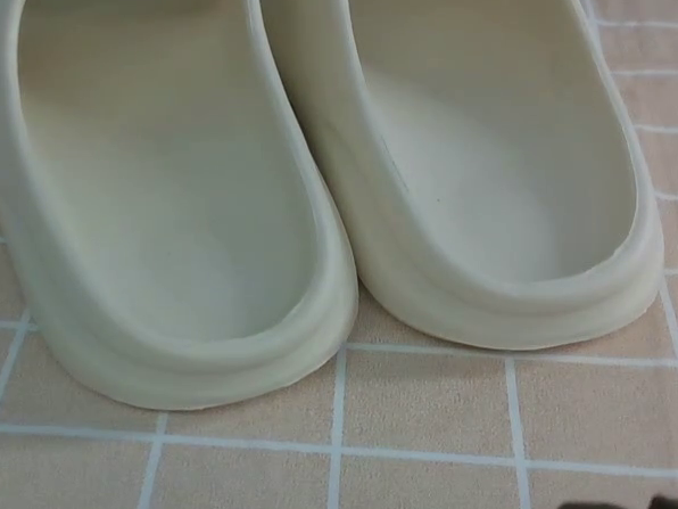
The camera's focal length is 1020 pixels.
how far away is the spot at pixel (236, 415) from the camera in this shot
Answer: 27.8 centimeters
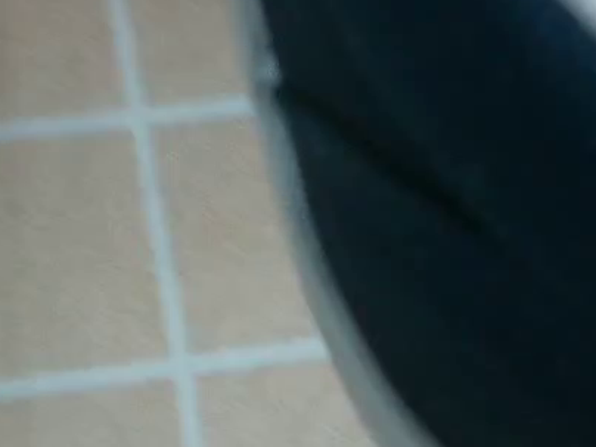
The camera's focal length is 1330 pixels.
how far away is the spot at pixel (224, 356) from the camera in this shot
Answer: 21.1 centimeters
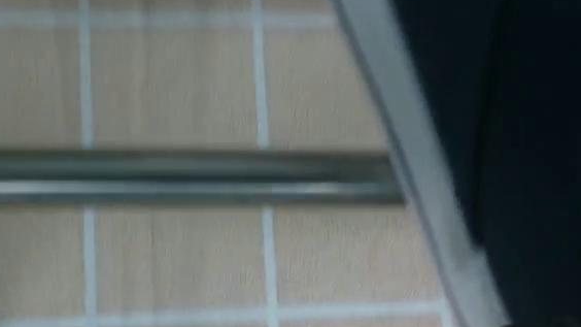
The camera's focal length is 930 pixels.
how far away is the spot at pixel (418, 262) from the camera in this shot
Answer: 25.8 centimeters
